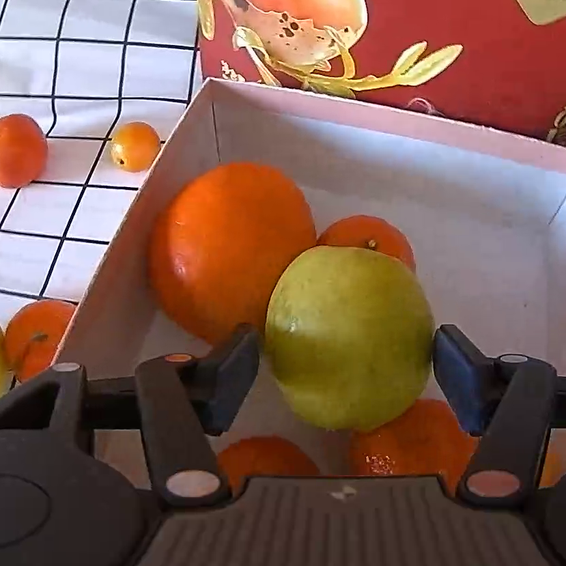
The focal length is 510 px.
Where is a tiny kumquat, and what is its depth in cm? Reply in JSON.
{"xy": [135, 145], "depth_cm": 27.6}
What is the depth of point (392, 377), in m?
0.134
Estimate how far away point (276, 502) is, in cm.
5.3
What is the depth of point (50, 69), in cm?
29.3
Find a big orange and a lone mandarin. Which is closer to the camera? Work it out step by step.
Big orange: pixel (229, 246), depth ≈ 18.7 cm
Lone mandarin: pixel (14, 151), depth ≈ 25.6 cm
Depths: 18.7 < 25.6
Closer: big orange
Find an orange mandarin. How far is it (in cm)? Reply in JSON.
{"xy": [35, 338], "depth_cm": 18.2}
